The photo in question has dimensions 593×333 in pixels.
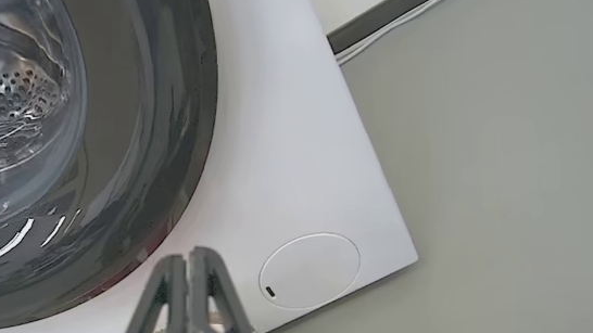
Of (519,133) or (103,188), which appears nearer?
(103,188)

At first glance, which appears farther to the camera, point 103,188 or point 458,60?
point 458,60

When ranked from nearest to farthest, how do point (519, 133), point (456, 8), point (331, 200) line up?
point (331, 200) → point (519, 133) → point (456, 8)

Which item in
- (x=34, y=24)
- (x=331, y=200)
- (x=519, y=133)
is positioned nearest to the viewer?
(x=34, y=24)

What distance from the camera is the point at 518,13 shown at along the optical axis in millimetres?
972

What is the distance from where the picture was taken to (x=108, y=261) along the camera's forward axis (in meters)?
0.472

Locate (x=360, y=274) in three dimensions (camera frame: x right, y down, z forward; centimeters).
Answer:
(7.2, 12.8, 64.5)

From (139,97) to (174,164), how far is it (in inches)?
2.70

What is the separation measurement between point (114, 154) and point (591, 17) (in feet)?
2.474

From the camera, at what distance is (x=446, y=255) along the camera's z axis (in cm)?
65.5

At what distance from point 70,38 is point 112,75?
43mm

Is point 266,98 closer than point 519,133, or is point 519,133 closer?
point 266,98

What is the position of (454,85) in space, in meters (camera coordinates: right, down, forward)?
(0.235, -0.123, 0.898)

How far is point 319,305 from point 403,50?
561mm

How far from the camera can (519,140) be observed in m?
0.751

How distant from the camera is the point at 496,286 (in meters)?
0.599

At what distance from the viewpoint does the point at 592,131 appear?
0.716m

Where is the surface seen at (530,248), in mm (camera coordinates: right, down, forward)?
(245, 90, 621)

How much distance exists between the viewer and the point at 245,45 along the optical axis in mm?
455

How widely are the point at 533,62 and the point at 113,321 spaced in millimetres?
696

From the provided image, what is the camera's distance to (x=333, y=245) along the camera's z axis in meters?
0.607

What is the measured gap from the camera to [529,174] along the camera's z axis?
2.299 ft

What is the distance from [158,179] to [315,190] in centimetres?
17.4
